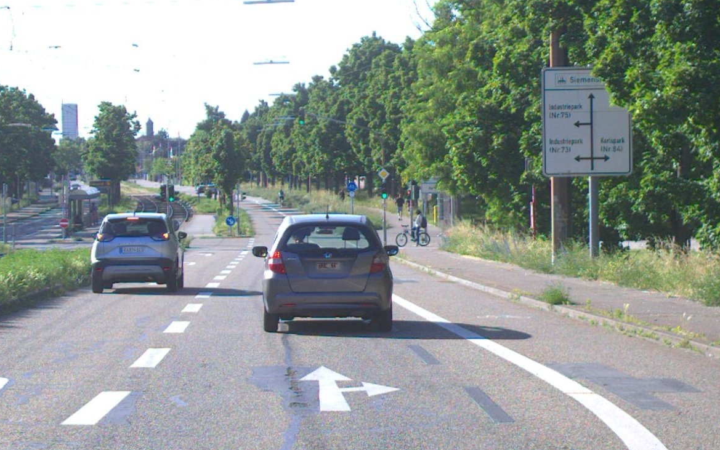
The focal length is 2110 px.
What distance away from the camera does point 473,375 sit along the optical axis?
19.1 meters

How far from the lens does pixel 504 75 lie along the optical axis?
66.9m

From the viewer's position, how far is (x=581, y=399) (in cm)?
1680

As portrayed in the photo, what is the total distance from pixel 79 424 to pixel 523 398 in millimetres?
3822

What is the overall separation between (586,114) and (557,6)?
5532 mm

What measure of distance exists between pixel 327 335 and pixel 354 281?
4.62 ft

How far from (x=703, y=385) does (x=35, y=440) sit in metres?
6.49

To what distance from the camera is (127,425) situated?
15076 millimetres

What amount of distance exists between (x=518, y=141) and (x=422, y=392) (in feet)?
156

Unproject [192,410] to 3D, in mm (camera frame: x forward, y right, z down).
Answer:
(16109, -1280, 1409)

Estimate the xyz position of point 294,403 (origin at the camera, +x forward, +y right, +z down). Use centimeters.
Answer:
(1664, -52, 140)

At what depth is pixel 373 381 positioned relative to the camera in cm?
1861

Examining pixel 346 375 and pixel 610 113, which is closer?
pixel 346 375

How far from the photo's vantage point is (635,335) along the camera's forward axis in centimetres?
2479

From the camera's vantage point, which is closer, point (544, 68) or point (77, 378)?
point (77, 378)

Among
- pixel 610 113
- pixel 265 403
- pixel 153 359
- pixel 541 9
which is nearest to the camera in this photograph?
pixel 265 403

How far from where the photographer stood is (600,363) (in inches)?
802

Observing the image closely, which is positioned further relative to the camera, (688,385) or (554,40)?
(554,40)

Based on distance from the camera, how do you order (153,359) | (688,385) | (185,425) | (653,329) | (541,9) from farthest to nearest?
1. (541,9)
2. (653,329)
3. (153,359)
4. (688,385)
5. (185,425)

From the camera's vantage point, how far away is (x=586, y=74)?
50049 millimetres

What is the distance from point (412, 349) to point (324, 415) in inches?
266

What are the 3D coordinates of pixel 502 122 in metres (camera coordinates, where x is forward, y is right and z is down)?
(65.84, 4.45, -3.18)

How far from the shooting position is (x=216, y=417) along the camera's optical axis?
15525 mm
